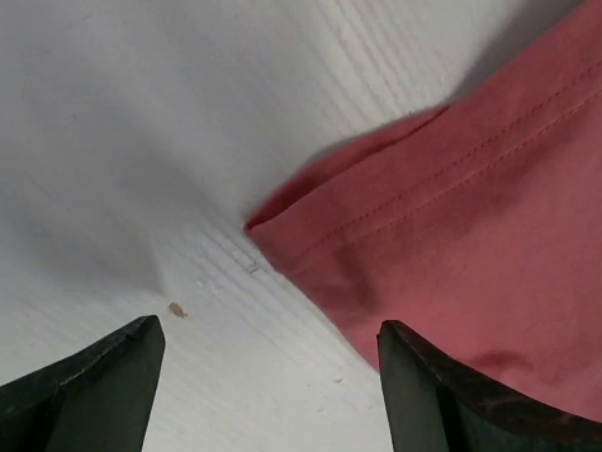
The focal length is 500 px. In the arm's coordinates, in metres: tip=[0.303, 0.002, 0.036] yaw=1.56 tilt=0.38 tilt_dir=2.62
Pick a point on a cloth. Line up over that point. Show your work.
Cloth: pixel (518, 221)
Going straight down, the gripper lands at: (257, 289)
Gap right in the picture ≈ 0.085 m
Gap up in the picture ≈ 0.023 m
Picture right, in the arm's axes = (cos(yaw), sin(yaw)) = (cos(1.56), sin(1.56)) = (0.011, 1.000)
Picture up, in the arm's axes = (-sin(yaw), cos(yaw)) = (-1.000, 0.011)
Move = gap right × picture right + gap up × picture up = 0.085 × (0.011, 1.000) + 0.023 × (-1.000, 0.011) = (-0.022, 0.085) m
Goal = tip + move = (0.303, 0.002) + (-0.022, 0.085) = (0.281, 0.087) m
Length of the move = √((-0.022)² + 0.085²) = 0.088 m
Lined up before moving (within 0.02 m)? 0.088 ≥ 0.02, so no
